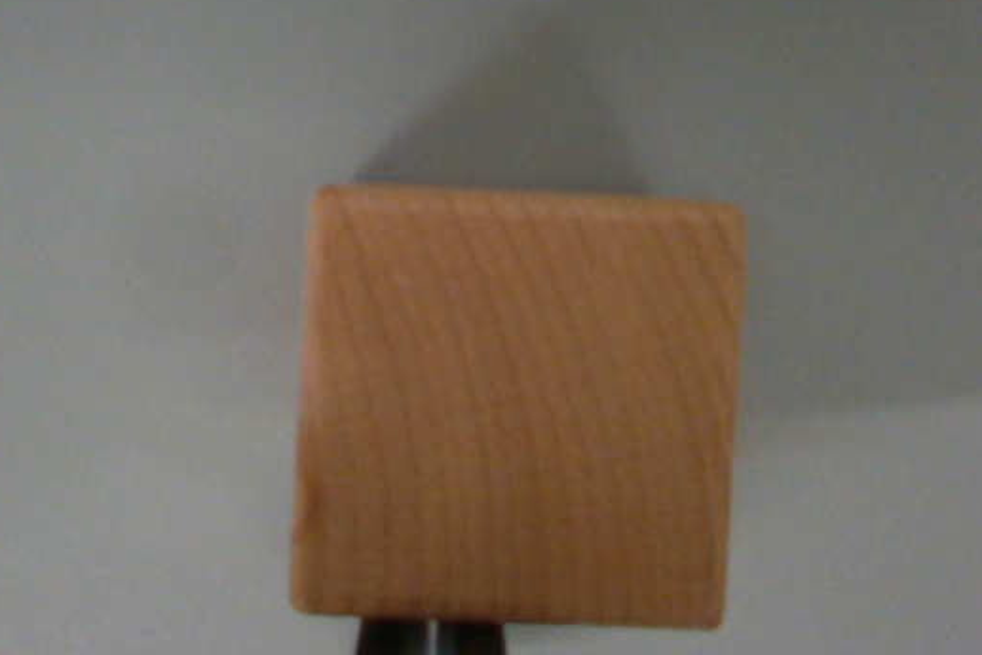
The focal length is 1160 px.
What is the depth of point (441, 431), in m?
0.123
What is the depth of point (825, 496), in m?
0.160
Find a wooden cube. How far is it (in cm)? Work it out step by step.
Position in the image: (519, 355)
Edges: (302, 396), (733, 419)
Apparent span = √((733 − 302)² + (419 − 396)²) = 432 px
True span ≈ 4.6 cm
Distance from the camera = focal length × true span / apparent span = 1160 × 4.6 / 432 = 12.4 cm
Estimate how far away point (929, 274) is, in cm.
15.9
